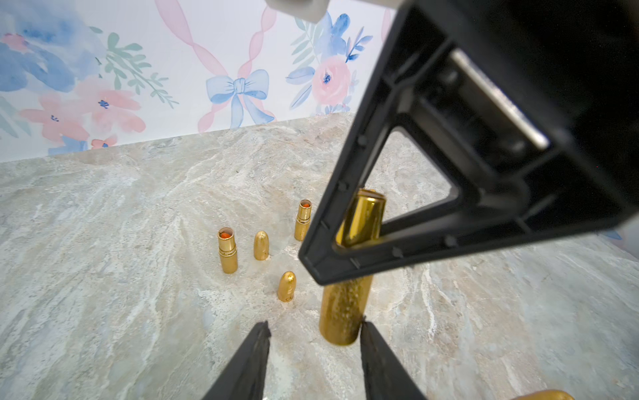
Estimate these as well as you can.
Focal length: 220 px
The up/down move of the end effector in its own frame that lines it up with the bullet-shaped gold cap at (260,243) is 0.077 m down.
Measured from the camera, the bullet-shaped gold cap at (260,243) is 0.272 m away.
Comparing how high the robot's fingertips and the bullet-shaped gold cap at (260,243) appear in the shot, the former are lower.
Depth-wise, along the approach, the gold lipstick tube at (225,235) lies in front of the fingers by 0.134 m.
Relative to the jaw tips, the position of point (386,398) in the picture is lower.
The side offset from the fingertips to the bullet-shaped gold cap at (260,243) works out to 0.066 m left.
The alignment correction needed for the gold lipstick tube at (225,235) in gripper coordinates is 0.095 m left and 0.048 m down.
